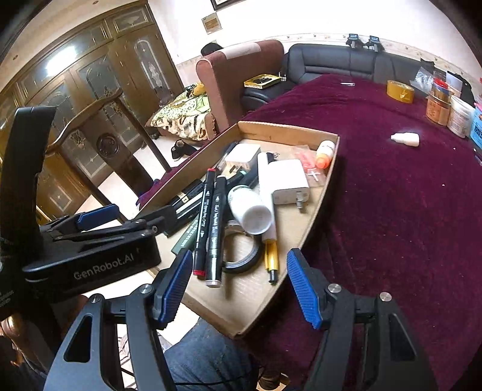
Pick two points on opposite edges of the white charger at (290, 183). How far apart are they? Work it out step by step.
Physical span ≈ 4.7 cm
Opposite edges: (270, 188), (307, 180)
Apparent span = √((307 - 270)² + (188 - 180)²) = 38 px
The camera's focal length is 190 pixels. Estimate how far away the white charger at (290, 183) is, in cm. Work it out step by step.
Distance = focal length × physical span / apparent span = 190 × 4.7 / 38 = 23.5 cm
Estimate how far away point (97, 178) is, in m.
2.219
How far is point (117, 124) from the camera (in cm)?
224.3
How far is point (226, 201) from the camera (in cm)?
22.2
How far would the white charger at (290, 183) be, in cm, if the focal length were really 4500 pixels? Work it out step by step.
Distance = focal length × physical span / apparent span = 4500 × 4.7 / 38 = 556.6 cm
